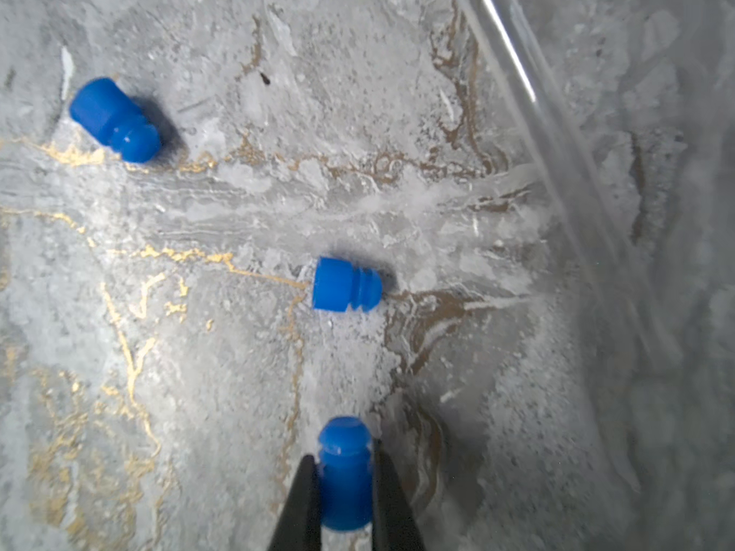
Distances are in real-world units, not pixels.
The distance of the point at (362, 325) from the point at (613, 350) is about 0.09 meters.
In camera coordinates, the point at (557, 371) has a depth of 0.13 meters.
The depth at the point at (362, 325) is 0.12 meters.
